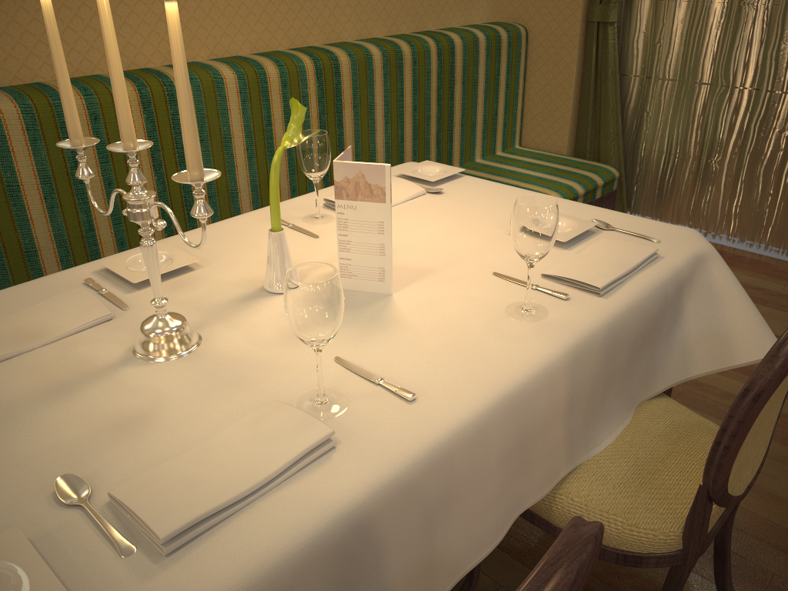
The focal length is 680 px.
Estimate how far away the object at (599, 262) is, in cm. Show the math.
Edges: (541, 275), (657, 250)
True size: about 26.2 cm
Size in the image = sqrt((657 - 541)^2 + (275 - 250)^2) = 119 px
Distance = focal length * true size / size in the image = 680 * 26.2 / 119 = 149.7 cm
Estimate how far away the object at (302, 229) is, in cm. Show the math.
Edges: (281, 221), (319, 236)
True size: about 10.5 cm
Size in the image = sqrt((319 - 281)^2 + (236 - 221)^2) = 41 px
Distance = focal length * true size / size in the image = 680 * 10.5 / 41 = 174.1 cm
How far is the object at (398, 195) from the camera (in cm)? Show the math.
Edges: (332, 209), (417, 184)
True size: about 24.8 cm
Size in the image = sqrt((417 - 332)^2 + (209 - 184)^2) = 89 px
Distance = focal length * true size / size in the image = 680 * 24.8 / 89 = 189.5 cm
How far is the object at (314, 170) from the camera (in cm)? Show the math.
Edges: (315, 130), (319, 222)
True size: about 23.6 cm
Size in the image = sqrt((319 - 315)^2 + (222 - 130)^2) = 92 px
Distance = focal length * true size / size in the image = 680 * 23.6 / 92 = 174.4 cm
